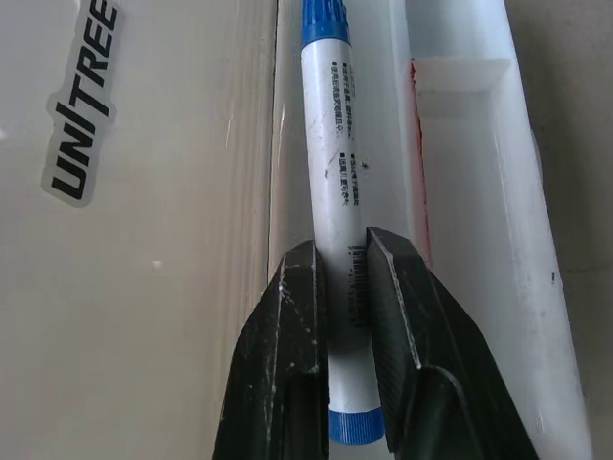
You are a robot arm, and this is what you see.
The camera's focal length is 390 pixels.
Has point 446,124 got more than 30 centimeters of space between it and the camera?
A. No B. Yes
A. No

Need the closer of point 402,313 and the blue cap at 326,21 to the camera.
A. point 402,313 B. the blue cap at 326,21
A. point 402,313

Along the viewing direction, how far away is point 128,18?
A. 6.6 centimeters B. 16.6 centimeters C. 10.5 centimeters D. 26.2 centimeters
C. 10.5 centimeters

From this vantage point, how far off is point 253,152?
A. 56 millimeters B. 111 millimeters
B. 111 millimeters

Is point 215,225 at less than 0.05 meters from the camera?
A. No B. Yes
A. No

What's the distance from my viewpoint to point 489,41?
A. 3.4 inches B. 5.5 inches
B. 5.5 inches

